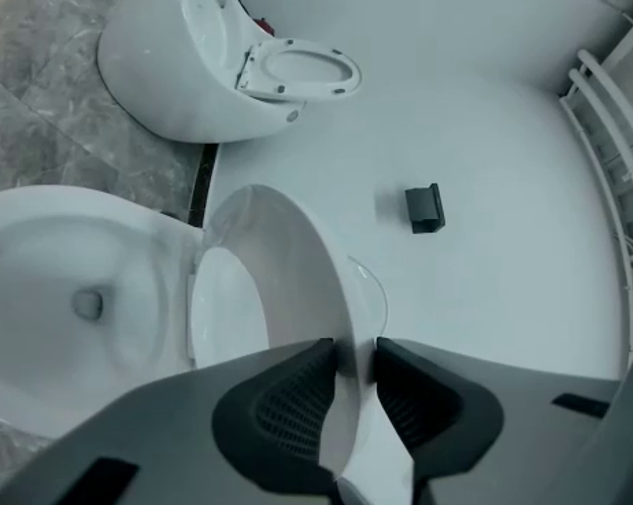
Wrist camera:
Q1. If you stretched a string from the spot at (x=418, y=170) straight to the spot at (x=410, y=329), how long would it be?
A1. 0.674 meters.

Q2. Which object lies further away from the lens, the spot at (x=410, y=329) or the spot at (x=366, y=192)?
A2. The spot at (x=366, y=192).

Q3. How far apart are the spot at (x=393, y=84) and the spot at (x=200, y=107) in real space, point to point?
A3. 1.045 meters.

Q4. I need the depth offset of the spot at (x=393, y=84) relative to the spot at (x=465, y=158), please.
A4. 0.141 meters.

Q5. Which is the far one, the spot at (x=200, y=107) or the spot at (x=418, y=170)?
A5. The spot at (x=418, y=170).

